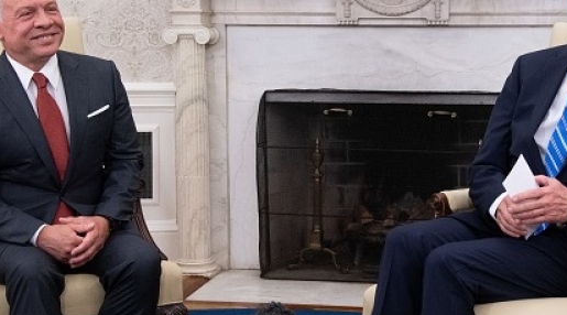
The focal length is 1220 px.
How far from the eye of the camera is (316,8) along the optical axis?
18.1 feet

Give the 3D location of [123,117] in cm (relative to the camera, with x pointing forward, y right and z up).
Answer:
(380, -50, 12)

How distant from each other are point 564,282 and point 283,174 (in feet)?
8.35

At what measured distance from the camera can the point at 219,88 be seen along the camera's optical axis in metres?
5.67

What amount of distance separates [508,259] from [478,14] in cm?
237

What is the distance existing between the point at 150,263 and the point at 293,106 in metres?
2.23

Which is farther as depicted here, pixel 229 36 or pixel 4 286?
pixel 229 36

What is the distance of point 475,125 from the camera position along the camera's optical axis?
539 centimetres

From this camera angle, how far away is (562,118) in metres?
3.38

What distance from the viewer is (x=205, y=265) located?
5.65 meters

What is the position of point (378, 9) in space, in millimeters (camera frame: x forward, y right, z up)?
(5410, 421, 658)

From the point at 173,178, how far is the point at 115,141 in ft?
6.43

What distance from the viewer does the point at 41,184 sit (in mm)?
3614

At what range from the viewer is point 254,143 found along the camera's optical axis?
567 centimetres

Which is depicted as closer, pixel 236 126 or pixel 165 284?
pixel 165 284

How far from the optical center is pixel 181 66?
556cm

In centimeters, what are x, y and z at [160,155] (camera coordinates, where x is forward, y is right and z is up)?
(574, -58, 1)

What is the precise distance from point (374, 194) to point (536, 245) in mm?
2350

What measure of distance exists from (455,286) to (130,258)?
951 millimetres

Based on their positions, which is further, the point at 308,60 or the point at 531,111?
the point at 308,60

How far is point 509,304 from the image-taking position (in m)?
3.08
